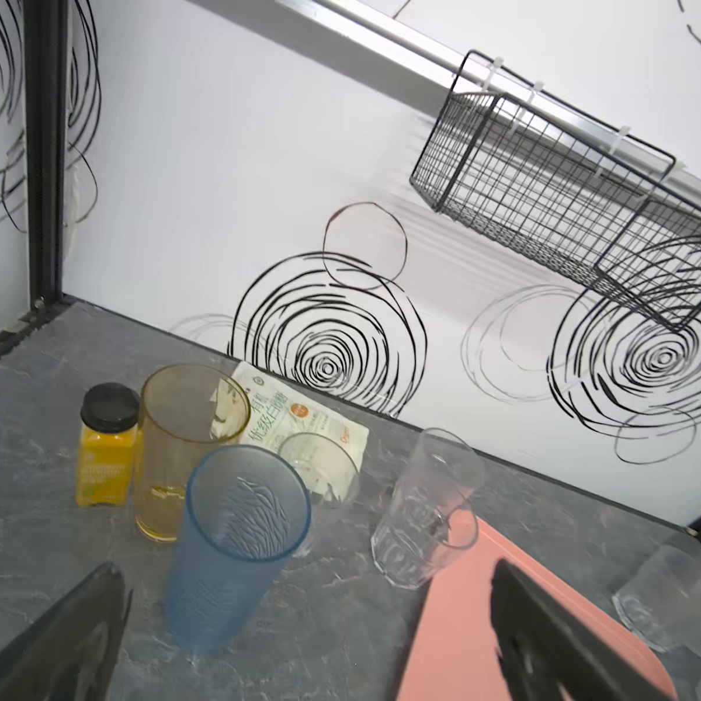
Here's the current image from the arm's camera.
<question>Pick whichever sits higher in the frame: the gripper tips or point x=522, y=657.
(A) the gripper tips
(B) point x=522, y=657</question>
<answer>A</answer>
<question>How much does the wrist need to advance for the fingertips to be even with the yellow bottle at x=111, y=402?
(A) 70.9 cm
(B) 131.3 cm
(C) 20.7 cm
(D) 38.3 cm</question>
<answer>C</answer>
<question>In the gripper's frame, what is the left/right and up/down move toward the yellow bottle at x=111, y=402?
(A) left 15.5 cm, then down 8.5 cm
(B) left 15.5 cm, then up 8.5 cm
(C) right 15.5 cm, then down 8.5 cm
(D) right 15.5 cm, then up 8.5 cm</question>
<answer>A</answer>
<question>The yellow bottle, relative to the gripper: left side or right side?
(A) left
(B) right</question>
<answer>A</answer>
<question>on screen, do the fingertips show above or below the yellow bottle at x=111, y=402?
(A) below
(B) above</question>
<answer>A</answer>
